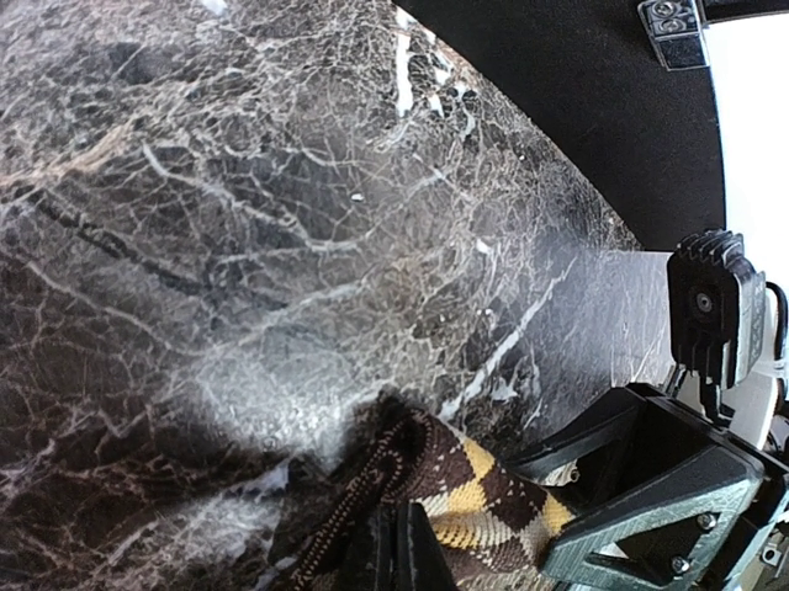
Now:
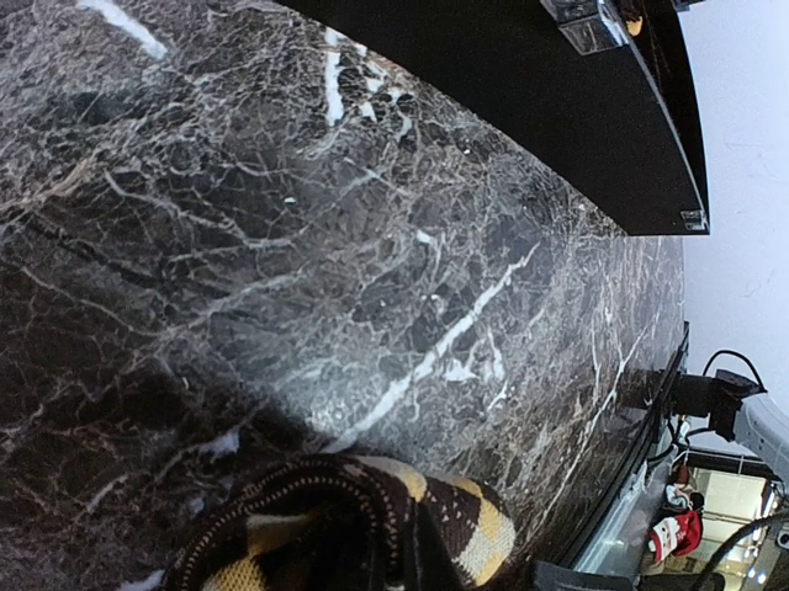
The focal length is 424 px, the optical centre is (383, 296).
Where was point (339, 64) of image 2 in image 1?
[409, 49]
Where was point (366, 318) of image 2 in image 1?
[426, 334]
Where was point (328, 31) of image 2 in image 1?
[399, 11]
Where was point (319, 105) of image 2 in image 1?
[390, 91]
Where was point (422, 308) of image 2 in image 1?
[477, 323]
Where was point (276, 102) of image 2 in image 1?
[346, 83]
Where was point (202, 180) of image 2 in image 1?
[262, 165]
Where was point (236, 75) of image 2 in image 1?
[304, 46]
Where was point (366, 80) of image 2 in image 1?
[435, 70]
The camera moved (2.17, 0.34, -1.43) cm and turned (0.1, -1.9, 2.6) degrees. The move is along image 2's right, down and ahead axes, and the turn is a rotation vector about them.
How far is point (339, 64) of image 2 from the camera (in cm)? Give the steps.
In image 1: (409, 49)
Lens distortion: too large to triangulate
Estimated depth ≈ 12.1 cm
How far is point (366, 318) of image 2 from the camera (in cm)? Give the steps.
In image 1: (426, 334)
Lens distortion: small
Corrected for the turn = (426, 334) rotated by (-0.1, 1.9, -2.6) degrees = (442, 333)
Disparity in x = 442 - 366 = 76 px
Pixels from centre = 442 - 383 = 59 px
Depth = (focal length * move right - pixels from centre * move ahead) / disparity = (424 * 2.17 - 59 * (-1.43)) / 76 = (920.08 - (-84.37)) / 76 = 1004.45 / 76 = 13.2 cm
